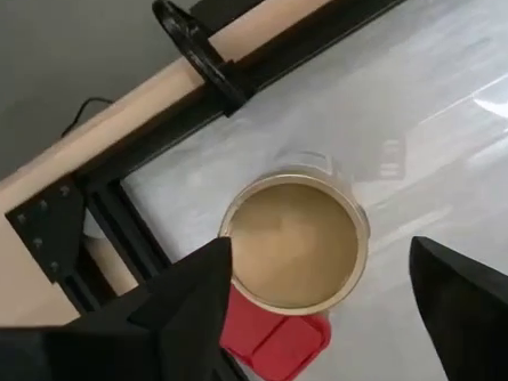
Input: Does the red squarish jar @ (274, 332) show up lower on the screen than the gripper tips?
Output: yes
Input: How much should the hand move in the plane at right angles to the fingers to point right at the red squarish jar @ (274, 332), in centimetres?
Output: left 1.9 / down 7.7
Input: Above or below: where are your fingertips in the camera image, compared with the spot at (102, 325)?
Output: above
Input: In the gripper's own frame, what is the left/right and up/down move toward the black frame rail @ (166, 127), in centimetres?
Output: left 9.4 / up 1.2
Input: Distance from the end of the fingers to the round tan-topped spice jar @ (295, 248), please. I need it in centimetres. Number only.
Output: 4.1
